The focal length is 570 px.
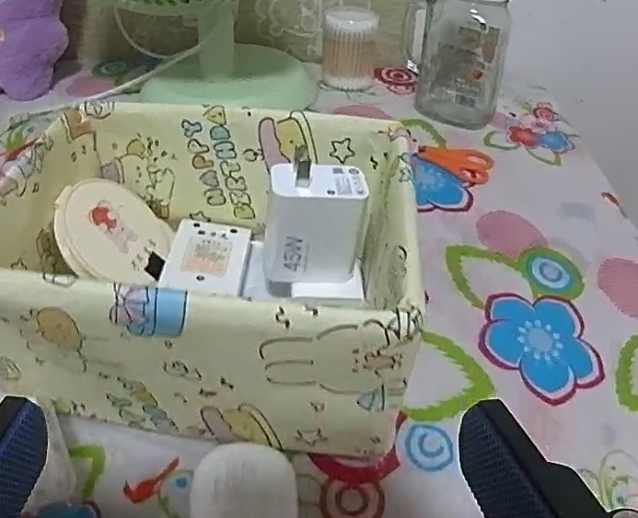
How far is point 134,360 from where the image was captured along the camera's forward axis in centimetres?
21.2

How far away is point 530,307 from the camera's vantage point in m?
0.340

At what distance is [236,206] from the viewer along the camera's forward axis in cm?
33.7

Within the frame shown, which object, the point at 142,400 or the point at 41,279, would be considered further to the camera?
the point at 142,400

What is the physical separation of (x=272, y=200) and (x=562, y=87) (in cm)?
53.3

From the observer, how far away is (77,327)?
0.198 meters

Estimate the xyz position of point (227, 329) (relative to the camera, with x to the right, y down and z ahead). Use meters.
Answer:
(-0.031, 0.025, 0.194)

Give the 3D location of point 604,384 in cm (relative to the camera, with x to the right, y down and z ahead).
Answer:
(16.8, 7.2, 29.5)

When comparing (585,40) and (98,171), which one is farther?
(585,40)

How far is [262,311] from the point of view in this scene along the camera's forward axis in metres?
0.191

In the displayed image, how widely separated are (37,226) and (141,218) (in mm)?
71

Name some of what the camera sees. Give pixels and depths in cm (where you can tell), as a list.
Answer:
- tablecloth (612, 431): 27.1 cm
- bin (183, 357): 20.7 cm
- glass jar (462, 54)
- charger (316, 227): 27.3 cm
- plush toy (13, 6): 47.6 cm

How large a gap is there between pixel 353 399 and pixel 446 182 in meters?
0.264

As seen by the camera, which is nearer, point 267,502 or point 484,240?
point 267,502

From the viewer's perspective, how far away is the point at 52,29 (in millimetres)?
509

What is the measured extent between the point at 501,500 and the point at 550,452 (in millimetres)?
194

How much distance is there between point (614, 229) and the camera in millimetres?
410

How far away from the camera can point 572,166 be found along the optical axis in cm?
47.7
